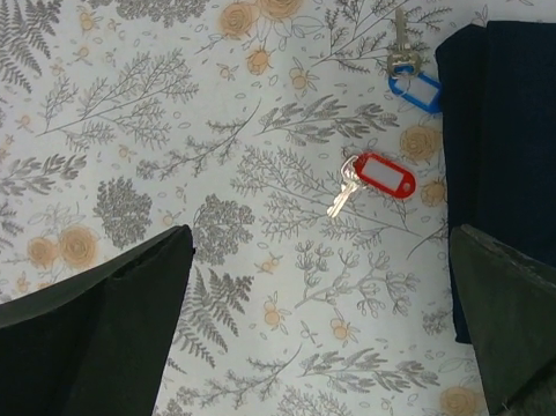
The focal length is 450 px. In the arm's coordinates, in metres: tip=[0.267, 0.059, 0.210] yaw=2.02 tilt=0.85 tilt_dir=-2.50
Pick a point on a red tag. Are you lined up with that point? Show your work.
Red tag: pixel (378, 171)
Going straight down, the gripper lands at: (384, 190)
Offset right in the image ≈ -0.004 m
Offset up in the image ≈ 0.014 m
Image right, in the arm's axes = (cos(yaw), sin(yaw)) = (cos(2.02), sin(2.02)) = (-0.434, 0.901)
Image up, in the arm's axes = (-sin(yaw), cos(yaw)) = (-0.901, -0.434)
Move = offset right · image right + offset up · image up = -0.004 · (-0.434, 0.901) + 0.014 · (-0.901, -0.434) = (-0.011, -0.010) m
Target = tip + move = (0.267, 0.059) + (-0.011, -0.010) = (0.256, 0.049) m
Distance to move = √((-0.011)² + (-0.010)²) = 0.015 m
Lined up (within 0.02 m)? 0.015 < 0.02, so yes
